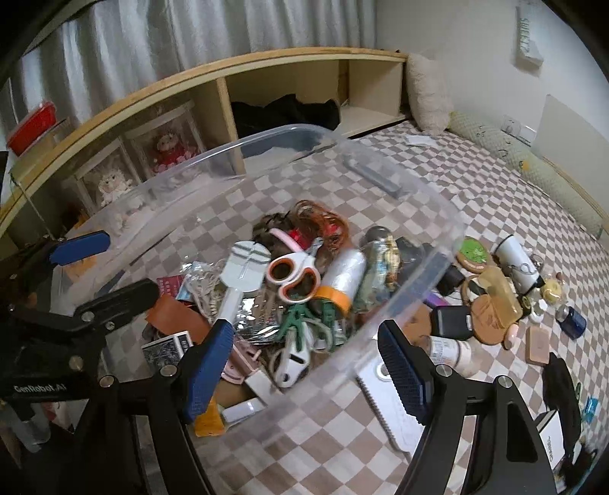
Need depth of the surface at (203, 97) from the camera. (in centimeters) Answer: approximately 37.2 centimeters
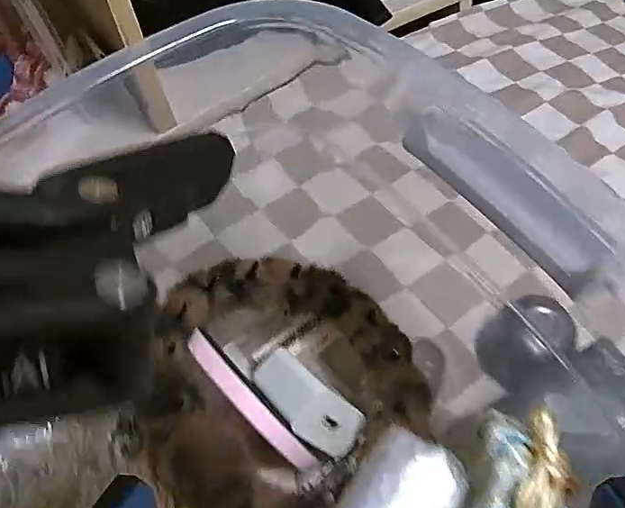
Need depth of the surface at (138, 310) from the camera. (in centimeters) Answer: approximately 7.2 centimeters
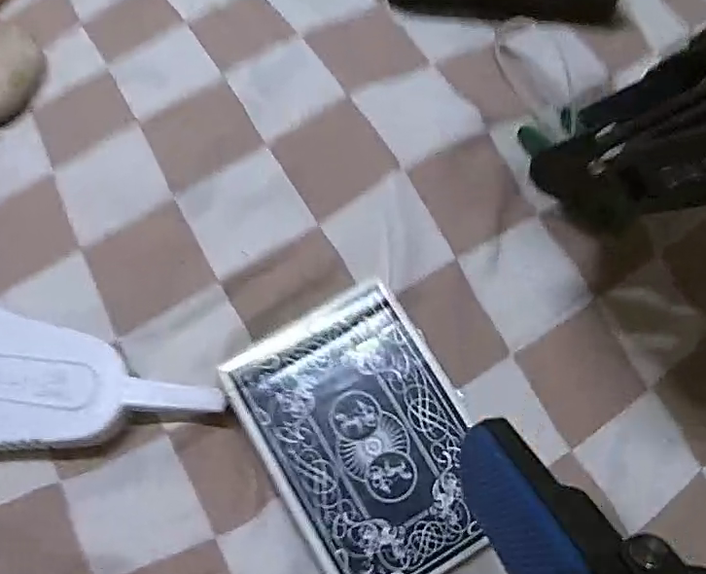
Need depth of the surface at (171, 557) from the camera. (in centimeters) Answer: approximately 16.3 centimeters
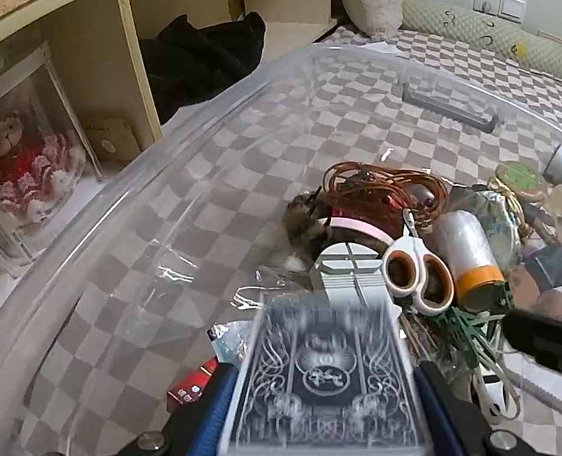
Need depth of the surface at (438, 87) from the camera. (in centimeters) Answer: approximately 28.0 centimeters
